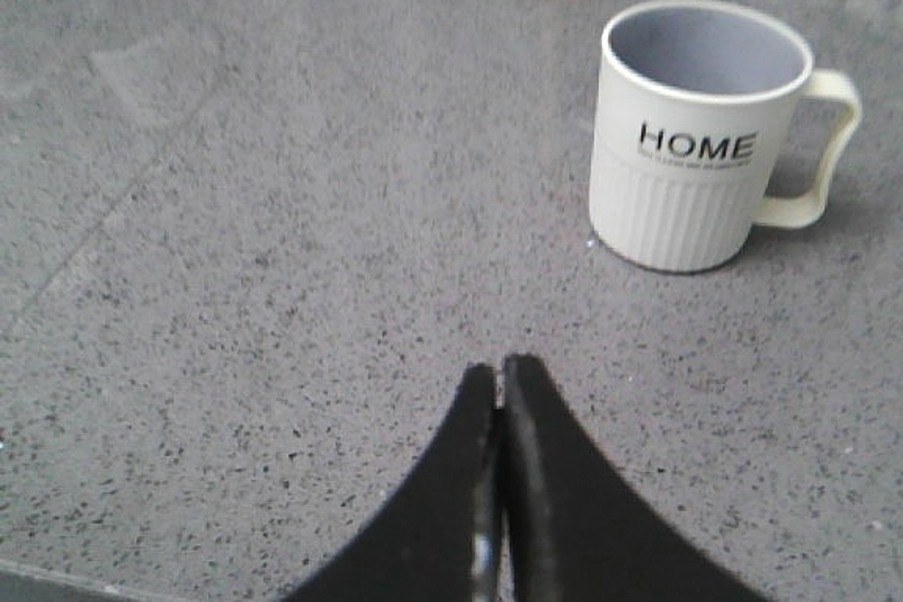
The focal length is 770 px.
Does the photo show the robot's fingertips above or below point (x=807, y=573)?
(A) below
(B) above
B
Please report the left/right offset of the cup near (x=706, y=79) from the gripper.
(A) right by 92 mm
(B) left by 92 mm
A
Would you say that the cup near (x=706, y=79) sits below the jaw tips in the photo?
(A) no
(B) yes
A
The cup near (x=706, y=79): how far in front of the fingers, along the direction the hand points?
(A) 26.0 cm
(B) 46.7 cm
A
